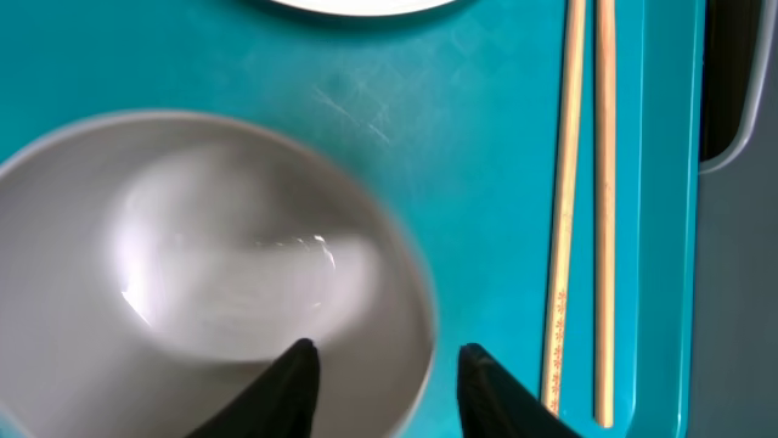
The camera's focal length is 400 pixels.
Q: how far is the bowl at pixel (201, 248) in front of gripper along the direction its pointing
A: The bowl at pixel (201, 248): 5.7 cm.
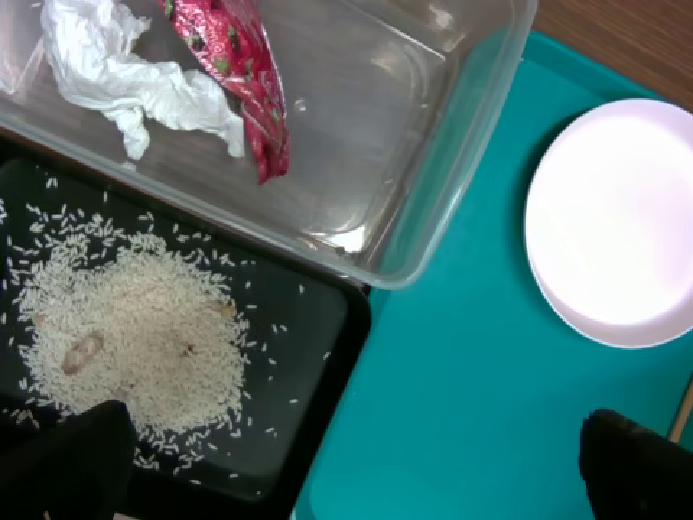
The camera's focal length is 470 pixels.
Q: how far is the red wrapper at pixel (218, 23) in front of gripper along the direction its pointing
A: The red wrapper at pixel (218, 23): 24.5 cm.
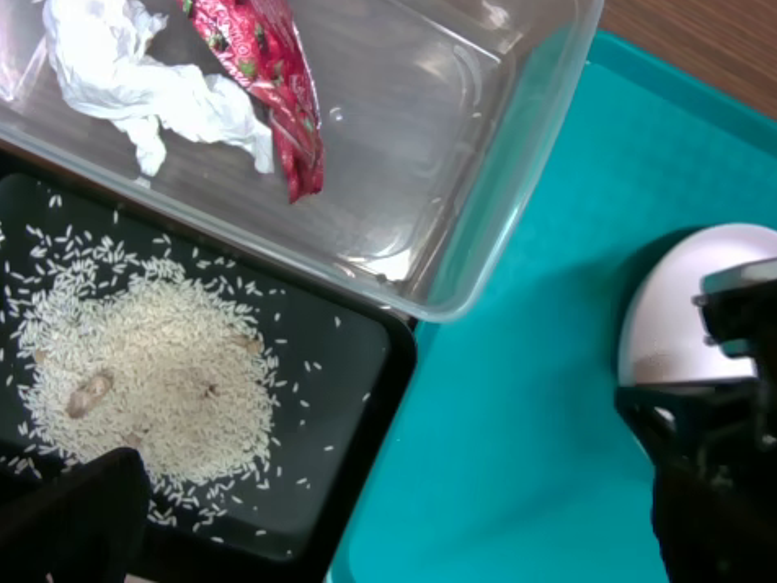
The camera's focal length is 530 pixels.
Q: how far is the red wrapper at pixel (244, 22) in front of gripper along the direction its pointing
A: The red wrapper at pixel (244, 22): 24.5 cm.
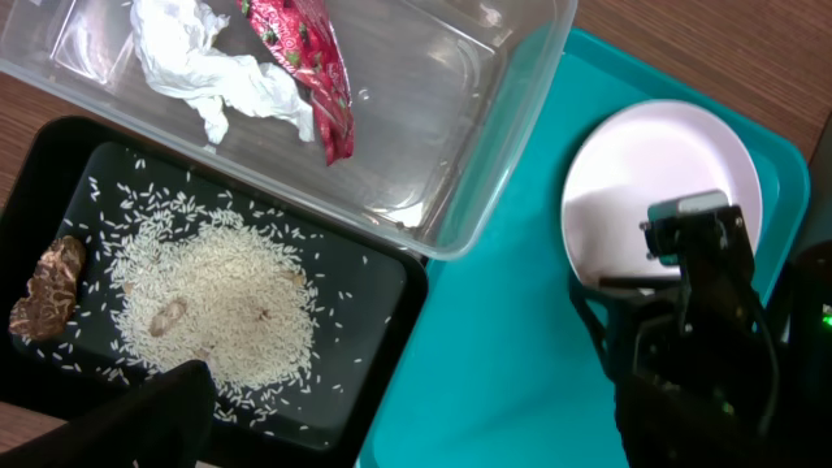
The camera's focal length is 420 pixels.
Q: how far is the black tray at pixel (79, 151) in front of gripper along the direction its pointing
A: The black tray at pixel (79, 151): 21.7 cm.
